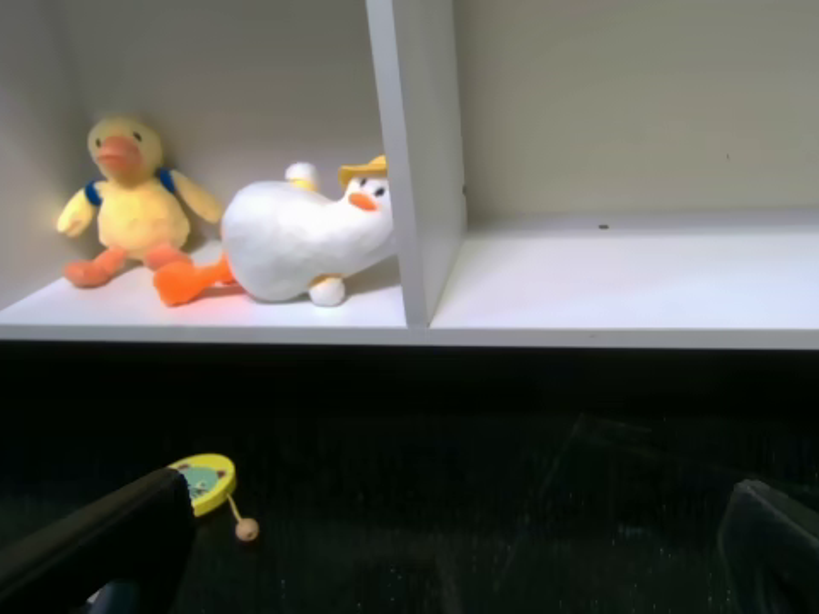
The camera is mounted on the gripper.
From the camera's view, does putting your hand on the left side of the white goose plush and pushing move the white goose plush toward the yellow plush duck?
Answer:
No
To avoid crossing, the arm entering from the image's left edge should take which object, the white goose plush or the yellow plush duck?
Answer:
The yellow plush duck
